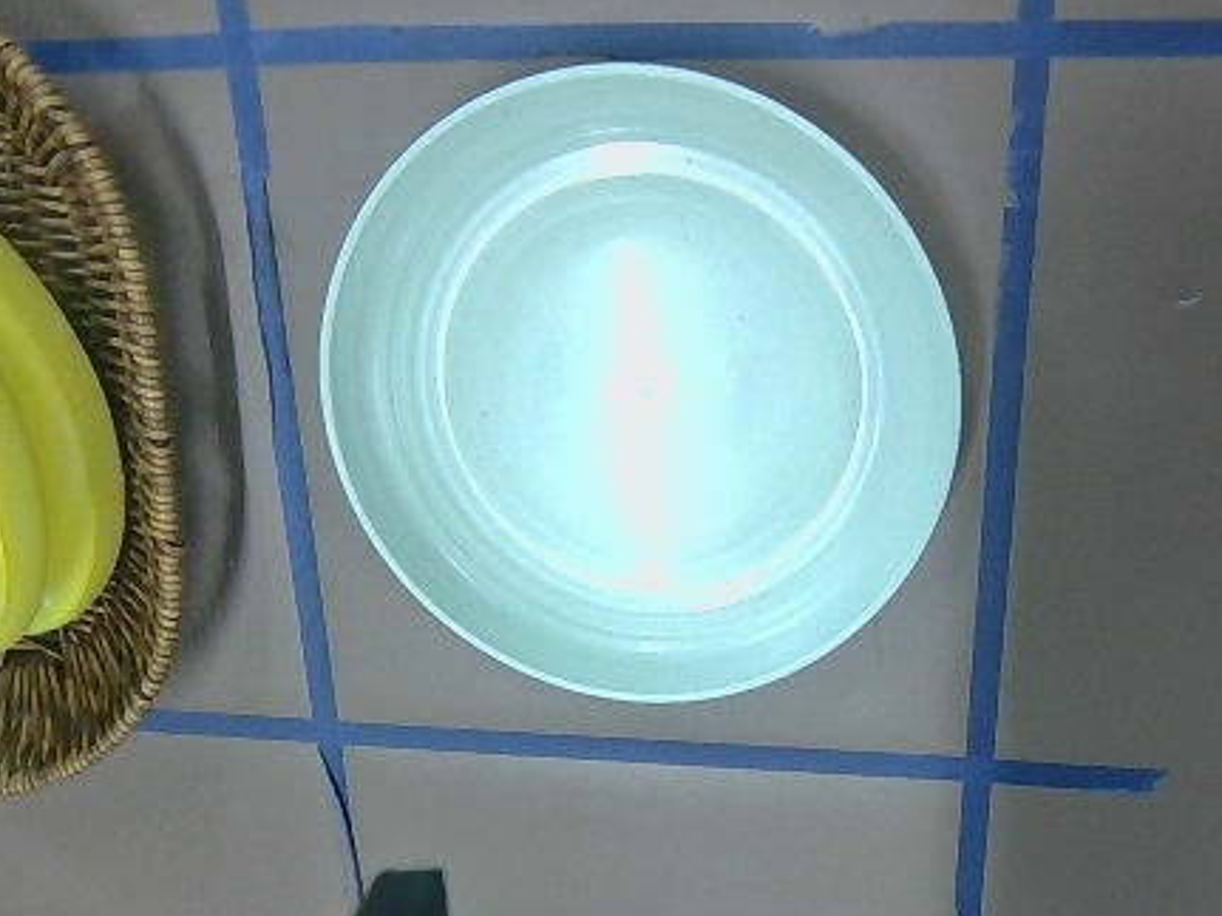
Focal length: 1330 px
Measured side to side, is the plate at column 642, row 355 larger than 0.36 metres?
no
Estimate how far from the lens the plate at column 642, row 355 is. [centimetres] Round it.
The plate at column 642, row 355 sits about 41 centimetres away.
